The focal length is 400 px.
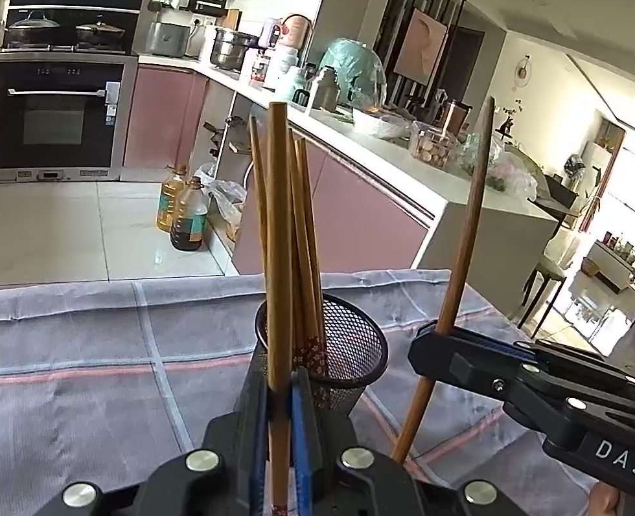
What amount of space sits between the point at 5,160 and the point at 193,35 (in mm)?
1469

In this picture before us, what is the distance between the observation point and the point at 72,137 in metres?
1.924

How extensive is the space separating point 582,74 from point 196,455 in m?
6.382

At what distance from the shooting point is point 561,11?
8.708 feet

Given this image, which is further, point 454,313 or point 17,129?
point 17,129

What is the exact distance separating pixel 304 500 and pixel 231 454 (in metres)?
0.021

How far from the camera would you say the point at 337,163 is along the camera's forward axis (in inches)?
40.45

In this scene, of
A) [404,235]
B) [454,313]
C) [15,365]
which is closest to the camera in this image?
[454,313]

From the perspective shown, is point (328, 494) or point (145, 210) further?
point (145, 210)

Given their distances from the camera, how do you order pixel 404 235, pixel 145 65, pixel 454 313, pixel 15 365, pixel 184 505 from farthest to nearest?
pixel 145 65, pixel 404 235, pixel 15 365, pixel 454 313, pixel 184 505

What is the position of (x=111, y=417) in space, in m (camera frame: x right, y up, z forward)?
(-0.144, -0.112, 0.239)

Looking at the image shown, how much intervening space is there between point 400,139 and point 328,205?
0.330 meters

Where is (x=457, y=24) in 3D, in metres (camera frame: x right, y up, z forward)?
(1.558, 2.508, 3.588)

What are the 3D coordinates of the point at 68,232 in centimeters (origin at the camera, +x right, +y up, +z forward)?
(-117.0, 13.9, 162.5)

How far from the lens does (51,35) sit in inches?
65.27

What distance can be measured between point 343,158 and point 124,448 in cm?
89.9

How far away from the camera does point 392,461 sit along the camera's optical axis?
77mm

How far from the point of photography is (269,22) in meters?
1.758

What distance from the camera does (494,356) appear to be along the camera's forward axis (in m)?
0.140

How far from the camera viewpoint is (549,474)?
313 millimetres

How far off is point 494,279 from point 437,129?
0.474 m

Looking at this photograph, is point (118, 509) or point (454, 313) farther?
point (454, 313)

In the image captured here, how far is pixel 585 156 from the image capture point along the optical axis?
5.432 meters
